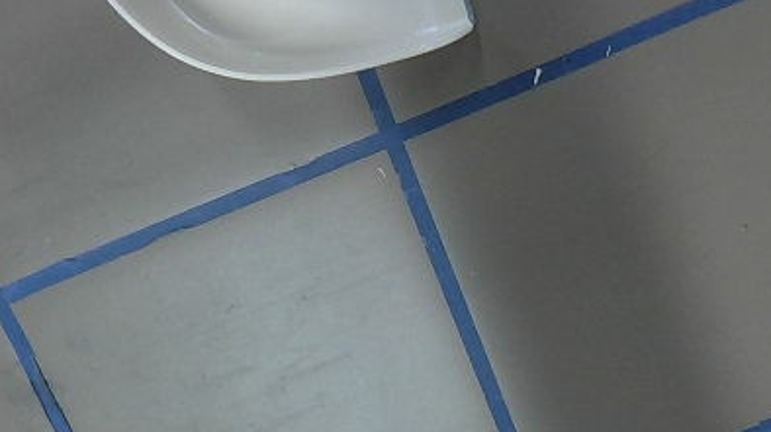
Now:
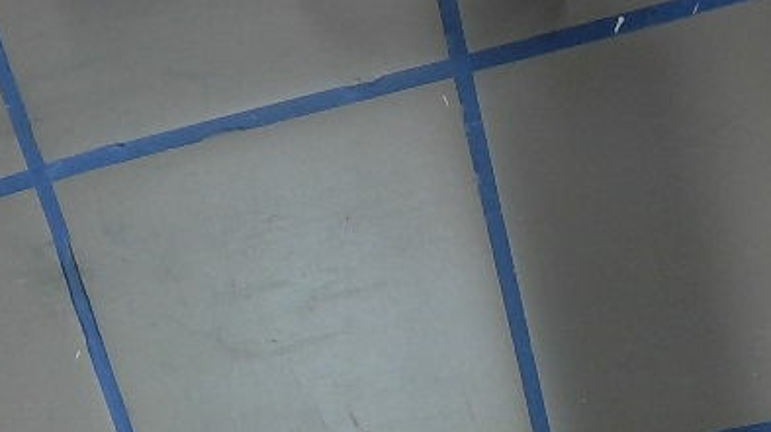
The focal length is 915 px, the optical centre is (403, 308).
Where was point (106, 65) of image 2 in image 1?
[46, 184]
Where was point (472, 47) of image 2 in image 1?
[399, 118]
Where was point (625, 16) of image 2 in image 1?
[542, 67]
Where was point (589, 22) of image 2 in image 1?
[509, 78]
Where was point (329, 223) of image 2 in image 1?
[287, 305]
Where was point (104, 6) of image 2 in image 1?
[35, 129]
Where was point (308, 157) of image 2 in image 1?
[256, 244]
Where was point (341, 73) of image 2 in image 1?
[276, 160]
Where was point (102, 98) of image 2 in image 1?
[47, 217]
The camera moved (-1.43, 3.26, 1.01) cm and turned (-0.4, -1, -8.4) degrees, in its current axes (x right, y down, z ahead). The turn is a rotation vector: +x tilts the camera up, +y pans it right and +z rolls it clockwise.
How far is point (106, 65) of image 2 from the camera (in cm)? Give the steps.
Same point in image 1: (46, 184)
Lens distortion: small
With the camera's turn undone = (46, 184) rotated by (0.4, 1, 8.4) degrees = (86, 129)
Disparity in y = 129 − 65 = 64 px
Pixels from centre = 129 − 308 = -179 px
Depth = (focal length × move down − pixels from centre × move ahead) / disparity = (915 × 3.26 − (-179) × 1.01) / 64 = (2982.9 − (-180.79)) / 64 = 3163.69 / 64 = 49.4 cm
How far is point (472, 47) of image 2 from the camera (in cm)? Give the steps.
Same point in image 1: (399, 118)
Lens distortion: small
With the camera's turn undone = (399, 118) rotated by (0.4, 1, 8.4) degrees = (443, 114)
Disparity in y = 114 − 47 = 67 px
Pixels from centre = 114 − 308 = -194 px
Depth = (focal length × move down − pixels from centre × move ahead) / disparity = (915 × 3.26 − (-194) × 1.01) / 67 = (2982.9 − (-195.94)) / 67 = 3178.84 / 67 = 47.4 cm
